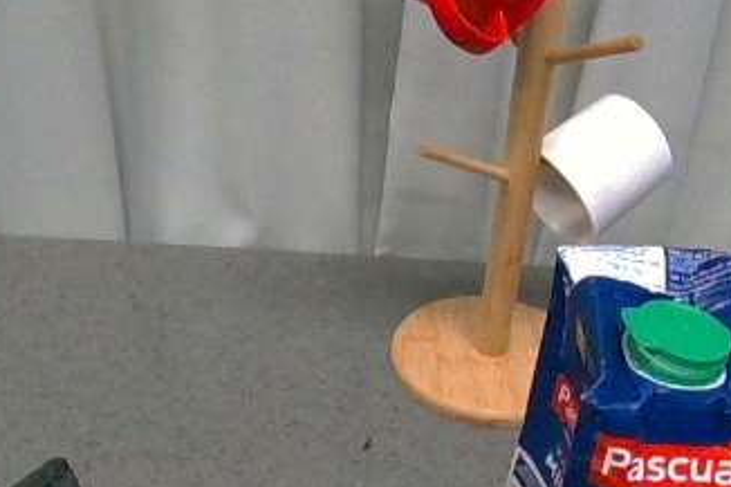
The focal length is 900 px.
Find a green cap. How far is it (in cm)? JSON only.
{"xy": [676, 344], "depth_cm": 27.2}
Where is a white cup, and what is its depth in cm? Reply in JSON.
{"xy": [606, 153], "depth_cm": 50.8}
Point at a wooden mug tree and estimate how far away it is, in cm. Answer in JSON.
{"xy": [463, 351], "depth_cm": 58.5}
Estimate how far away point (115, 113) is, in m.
0.665
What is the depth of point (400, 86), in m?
0.613
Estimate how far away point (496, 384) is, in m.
0.558
